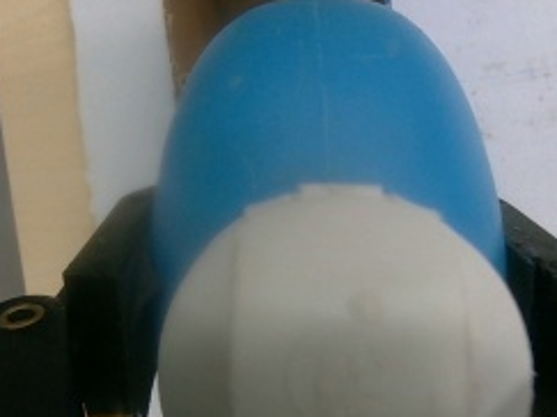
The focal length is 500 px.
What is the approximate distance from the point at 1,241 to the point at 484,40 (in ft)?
3.740

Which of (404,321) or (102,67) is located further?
(102,67)

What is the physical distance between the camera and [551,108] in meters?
0.365

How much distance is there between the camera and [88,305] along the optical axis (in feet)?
0.241

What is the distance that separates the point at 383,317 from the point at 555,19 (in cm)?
38.7

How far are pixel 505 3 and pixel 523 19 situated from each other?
18mm

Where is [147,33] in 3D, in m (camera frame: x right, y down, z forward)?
(-0.106, -0.142, 0.396)

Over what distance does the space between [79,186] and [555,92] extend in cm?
38.1

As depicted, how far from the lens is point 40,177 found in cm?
42.6

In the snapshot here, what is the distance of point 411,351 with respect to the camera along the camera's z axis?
56mm

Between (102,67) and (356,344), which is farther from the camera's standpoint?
(102,67)

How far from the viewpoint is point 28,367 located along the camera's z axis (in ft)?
0.204

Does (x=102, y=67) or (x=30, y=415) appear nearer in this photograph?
(x=30, y=415)

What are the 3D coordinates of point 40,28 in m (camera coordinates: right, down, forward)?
(-0.205, -0.155, 0.417)

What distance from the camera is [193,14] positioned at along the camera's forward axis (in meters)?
0.275

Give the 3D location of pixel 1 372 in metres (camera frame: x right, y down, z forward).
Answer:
(-0.035, 0.021, 0.061)

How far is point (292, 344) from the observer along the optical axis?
56 mm

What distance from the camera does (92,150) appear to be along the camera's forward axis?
1.335 ft

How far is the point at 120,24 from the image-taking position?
15.70 inches

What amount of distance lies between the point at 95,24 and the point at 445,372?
1.383ft
